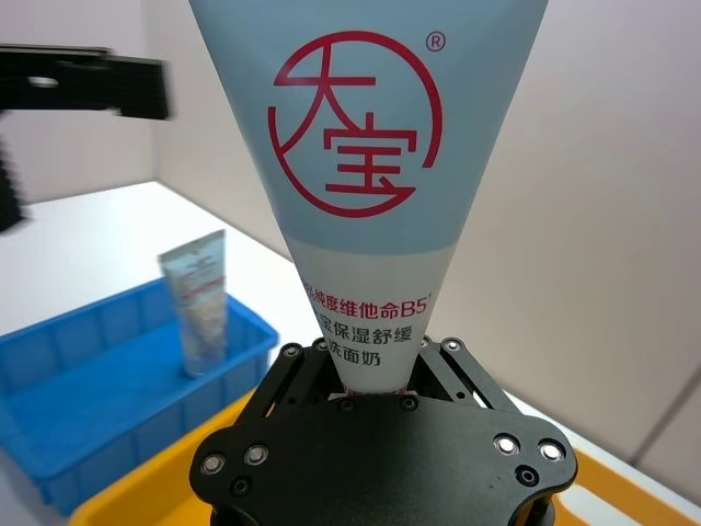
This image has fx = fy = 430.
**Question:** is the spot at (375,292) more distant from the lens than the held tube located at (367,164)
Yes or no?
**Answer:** Yes.

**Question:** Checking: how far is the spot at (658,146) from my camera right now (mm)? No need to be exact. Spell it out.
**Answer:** Three hundred forty-six millimetres.

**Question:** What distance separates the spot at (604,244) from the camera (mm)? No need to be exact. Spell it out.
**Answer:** Three hundred ninety-six millimetres.

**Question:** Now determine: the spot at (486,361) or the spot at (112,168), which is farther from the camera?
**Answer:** The spot at (112,168).

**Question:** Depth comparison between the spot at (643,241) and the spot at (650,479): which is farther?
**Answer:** The spot at (650,479).

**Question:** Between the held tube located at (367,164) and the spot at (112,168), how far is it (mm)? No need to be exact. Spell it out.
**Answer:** Nine hundred twenty-eight millimetres.

